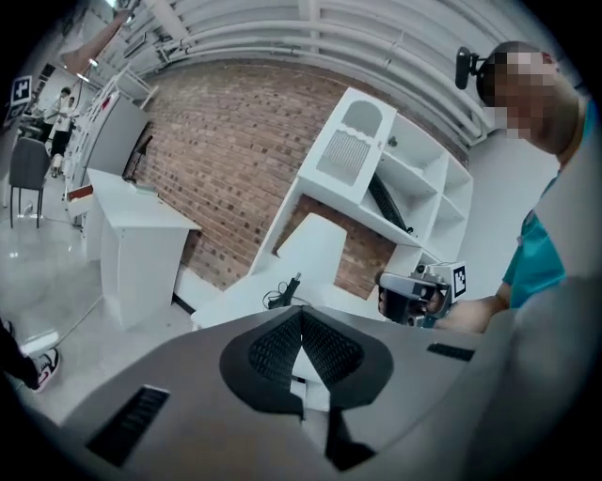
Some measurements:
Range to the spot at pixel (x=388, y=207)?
about 27.2 inches
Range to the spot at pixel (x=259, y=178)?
about 35.2 inches
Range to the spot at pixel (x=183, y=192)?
about 36.4 inches
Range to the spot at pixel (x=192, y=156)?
about 35.5 inches
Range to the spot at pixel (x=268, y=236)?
about 23.5 inches
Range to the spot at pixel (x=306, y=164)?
about 22.3 inches
